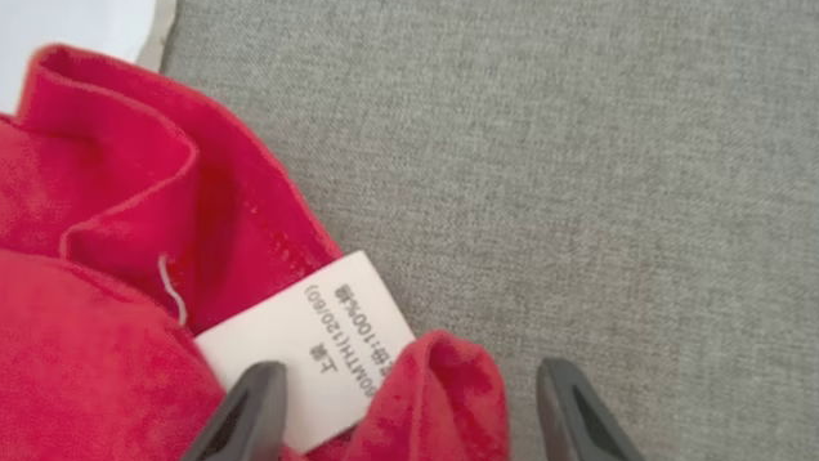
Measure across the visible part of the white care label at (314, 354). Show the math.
True size: about 2.5 cm
Opposite edges: (280, 292), (353, 427)
Apparent size = sqrt((353 - 280)^2 + (427 - 292)^2) = 153 px
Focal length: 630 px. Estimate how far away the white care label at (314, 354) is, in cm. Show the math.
Distance from the camera = focal length * true size / apparent size = 630 * 2.5 / 153 = 10.3 cm
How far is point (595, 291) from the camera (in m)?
0.122
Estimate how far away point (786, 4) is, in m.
0.139
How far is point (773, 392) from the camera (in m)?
0.114
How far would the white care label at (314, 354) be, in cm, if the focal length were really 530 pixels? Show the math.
Distance from the camera = focal length * true size / apparent size = 530 * 2.5 / 153 = 8.7 cm
